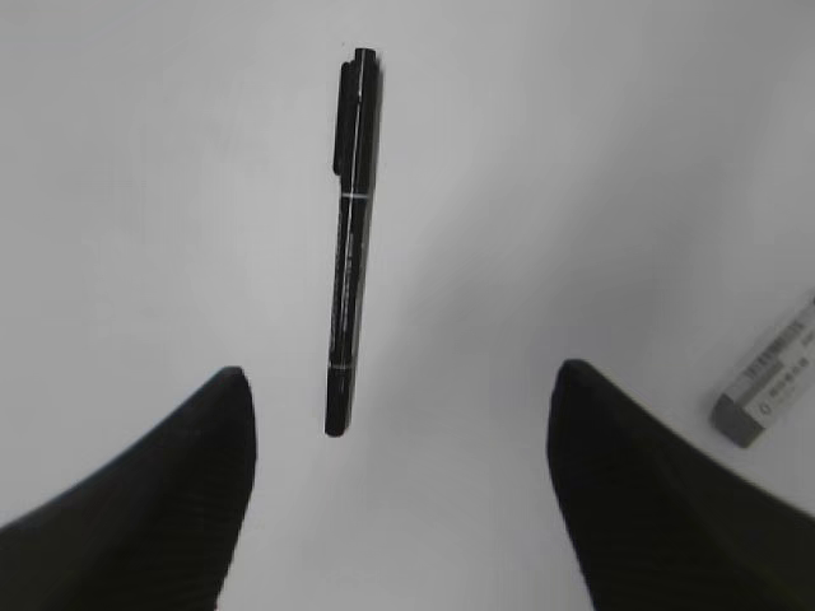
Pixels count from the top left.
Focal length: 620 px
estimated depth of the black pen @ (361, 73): 8.2 inches
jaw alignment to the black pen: left 0.5 inches and up 2.0 inches
